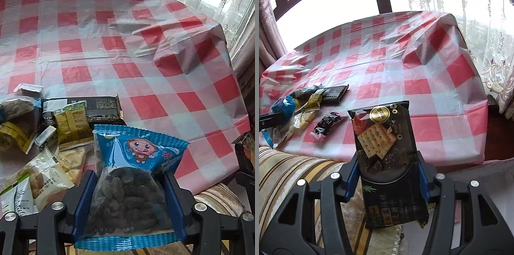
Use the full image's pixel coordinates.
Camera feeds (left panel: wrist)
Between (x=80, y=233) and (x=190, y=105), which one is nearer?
(x=80, y=233)

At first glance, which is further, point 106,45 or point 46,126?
point 106,45

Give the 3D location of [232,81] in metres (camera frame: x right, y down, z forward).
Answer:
(0.248, -0.111, 0.332)

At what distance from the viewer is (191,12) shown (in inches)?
14.80

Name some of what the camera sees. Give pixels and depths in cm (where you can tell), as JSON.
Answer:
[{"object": "long black packet", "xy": [87, 106]}, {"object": "red-checked tablecloth", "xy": [103, 52], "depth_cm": 37.4}]

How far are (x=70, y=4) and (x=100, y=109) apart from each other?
0.38 m

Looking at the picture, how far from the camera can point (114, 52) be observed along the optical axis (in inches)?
15.02

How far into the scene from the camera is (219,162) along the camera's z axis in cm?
26.2

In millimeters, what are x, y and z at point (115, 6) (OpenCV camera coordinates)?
(-36, -375, 423)

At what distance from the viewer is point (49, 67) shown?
309mm

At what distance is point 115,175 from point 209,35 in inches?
16.04

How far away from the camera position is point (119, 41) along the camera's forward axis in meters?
0.40

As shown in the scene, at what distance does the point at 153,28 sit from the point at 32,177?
443mm

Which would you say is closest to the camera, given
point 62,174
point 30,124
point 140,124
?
point 62,174

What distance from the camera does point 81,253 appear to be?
0.409 feet

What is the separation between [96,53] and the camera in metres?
0.36

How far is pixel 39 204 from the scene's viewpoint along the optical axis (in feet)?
0.50

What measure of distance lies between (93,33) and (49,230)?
17.78 inches
